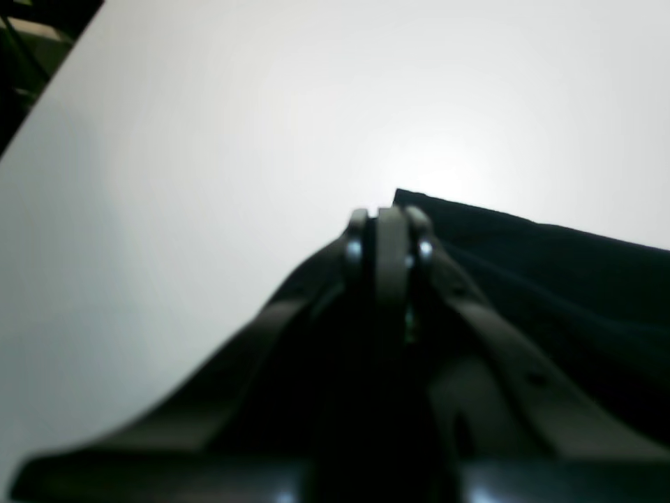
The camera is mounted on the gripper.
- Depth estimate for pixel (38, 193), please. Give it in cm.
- Roughly 27.2 cm.
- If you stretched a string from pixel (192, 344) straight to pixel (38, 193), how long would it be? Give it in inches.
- Around 5.9 in.
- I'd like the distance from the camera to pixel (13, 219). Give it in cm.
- Approximately 27.0 cm.
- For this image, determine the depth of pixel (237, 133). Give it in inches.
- 10.2 in or so.
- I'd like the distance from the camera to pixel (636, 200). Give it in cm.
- Estimated at 20.3 cm.
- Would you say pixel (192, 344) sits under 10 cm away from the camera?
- No.
